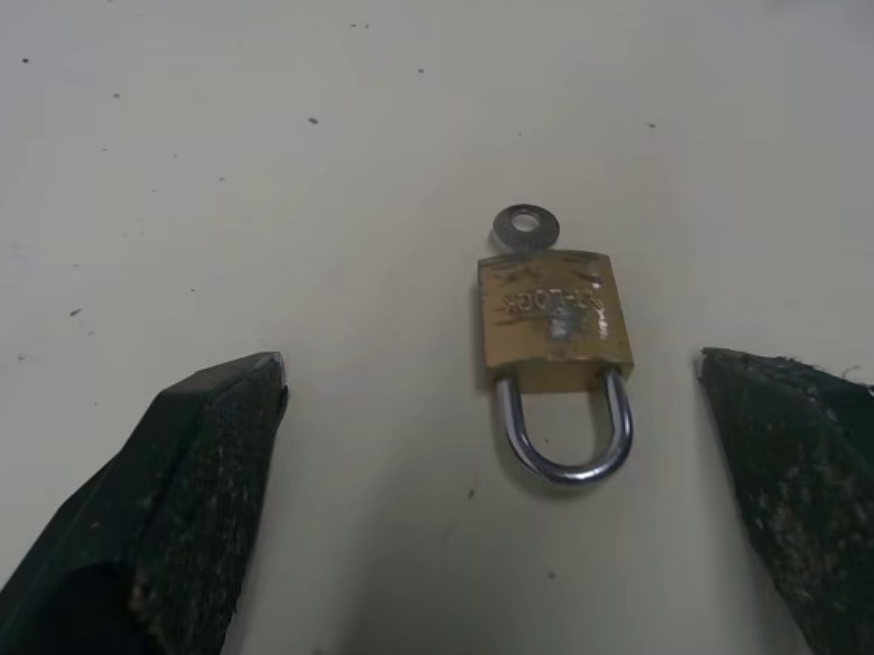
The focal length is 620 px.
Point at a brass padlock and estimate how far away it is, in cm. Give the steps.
Location: (552, 313)
Opposite edges: (484, 352), (628, 336)
Apparent span = √((628 − 484)² + (352 − 336)²) = 145 px
Physical span ≈ 2.2 cm
Depth = focal length × physical span ÷ apparent span = 620 × 2.2 ÷ 145 = 9.4 cm
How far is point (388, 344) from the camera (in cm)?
11.0
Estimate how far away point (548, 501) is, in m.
0.094
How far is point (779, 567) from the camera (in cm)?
8.0
